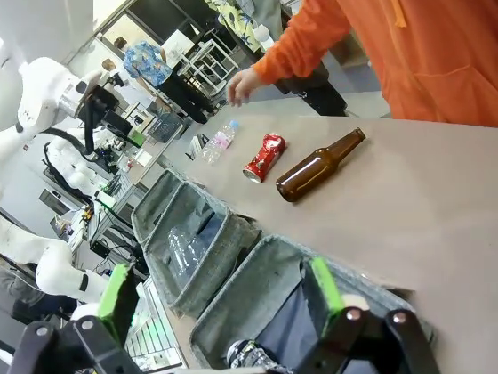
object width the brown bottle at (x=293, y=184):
5.3 cm
